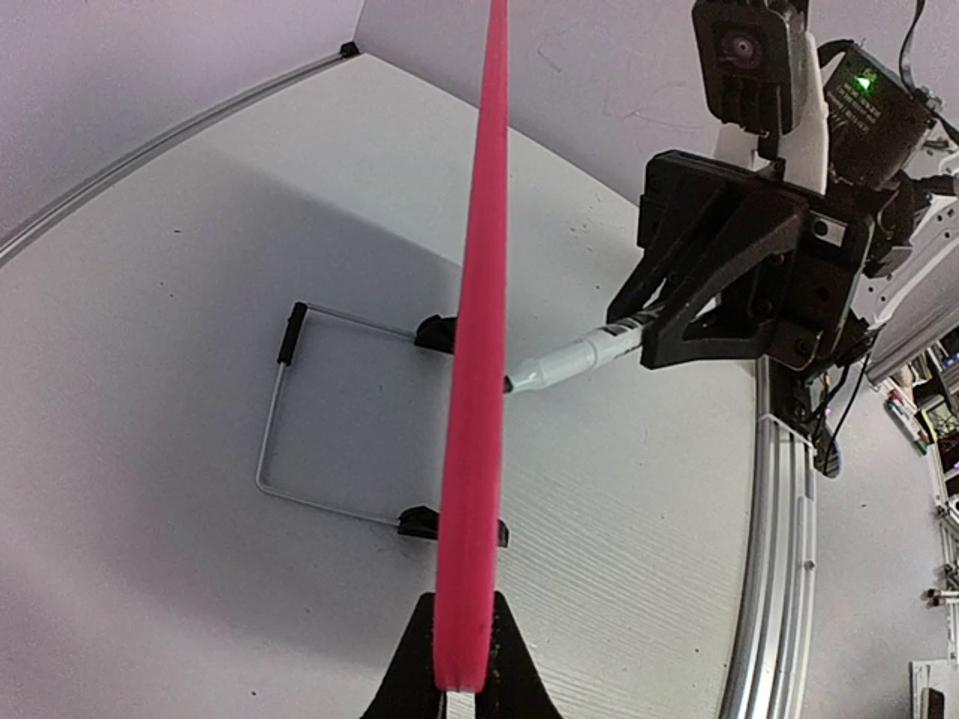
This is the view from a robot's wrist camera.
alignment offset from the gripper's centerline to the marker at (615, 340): 41 millimeters right, 29 millimeters up.
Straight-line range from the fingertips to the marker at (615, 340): 83 millimeters.
